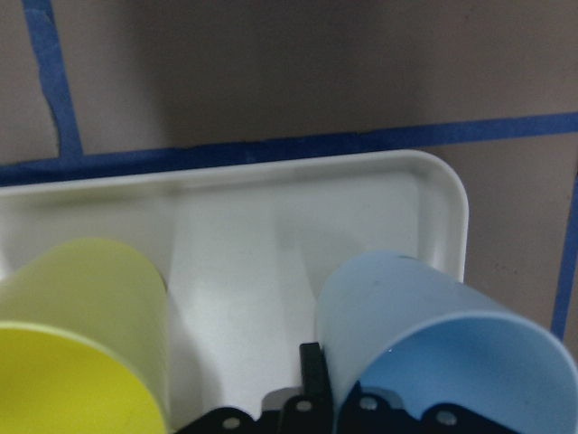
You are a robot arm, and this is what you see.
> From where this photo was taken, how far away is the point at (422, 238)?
20.7 cm
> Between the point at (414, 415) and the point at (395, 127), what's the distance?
12.0 cm
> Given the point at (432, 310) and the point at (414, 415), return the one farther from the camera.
The point at (414, 415)
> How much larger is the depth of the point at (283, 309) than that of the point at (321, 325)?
4.6 cm
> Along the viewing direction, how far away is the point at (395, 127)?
19.1 cm
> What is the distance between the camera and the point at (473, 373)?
15.9 cm
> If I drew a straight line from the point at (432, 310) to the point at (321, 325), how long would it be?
5.0 cm
